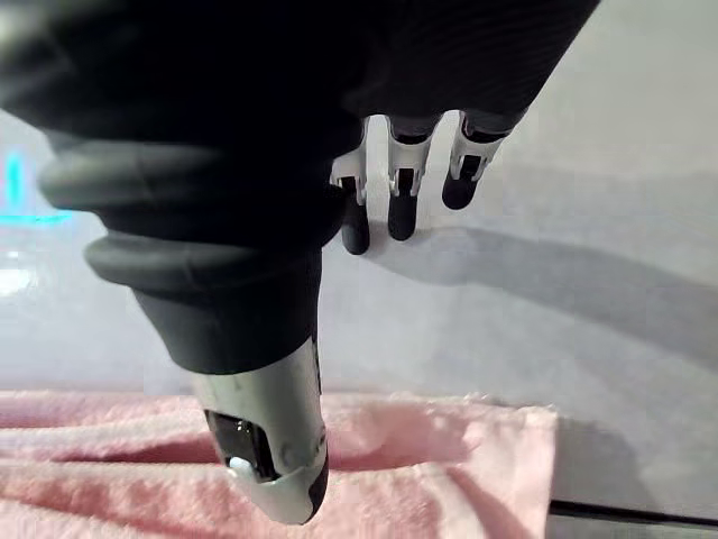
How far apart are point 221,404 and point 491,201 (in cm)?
14.5

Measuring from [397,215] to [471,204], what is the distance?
3.7 cm

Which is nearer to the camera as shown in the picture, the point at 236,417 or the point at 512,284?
the point at 236,417

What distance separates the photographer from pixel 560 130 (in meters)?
0.152

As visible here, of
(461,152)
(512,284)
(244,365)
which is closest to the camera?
(244,365)

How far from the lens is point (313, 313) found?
0.066 meters

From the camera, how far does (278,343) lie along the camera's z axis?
62 mm

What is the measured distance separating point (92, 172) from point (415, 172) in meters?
0.128

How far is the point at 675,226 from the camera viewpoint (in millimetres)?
162

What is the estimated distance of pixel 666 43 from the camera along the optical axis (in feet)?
0.482

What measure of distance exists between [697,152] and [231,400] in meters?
0.219

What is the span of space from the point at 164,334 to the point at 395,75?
0.199 ft

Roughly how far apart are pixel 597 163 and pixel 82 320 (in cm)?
26.4

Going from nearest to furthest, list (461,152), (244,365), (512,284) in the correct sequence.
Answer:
(244,365) → (461,152) → (512,284)

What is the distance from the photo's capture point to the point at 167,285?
0.053 meters

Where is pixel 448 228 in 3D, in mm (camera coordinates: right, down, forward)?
(48, -25, 163)

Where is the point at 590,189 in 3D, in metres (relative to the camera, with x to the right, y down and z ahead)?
(0.113, -0.043, 0.158)

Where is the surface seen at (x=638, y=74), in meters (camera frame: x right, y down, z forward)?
(0.129, -0.091, 0.148)

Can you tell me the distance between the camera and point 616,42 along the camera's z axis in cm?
14.6

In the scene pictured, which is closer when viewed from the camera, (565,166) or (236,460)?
(236,460)

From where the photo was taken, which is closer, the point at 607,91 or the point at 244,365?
the point at 244,365

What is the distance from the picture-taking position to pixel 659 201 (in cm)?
15.9

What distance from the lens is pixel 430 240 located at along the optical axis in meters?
0.164
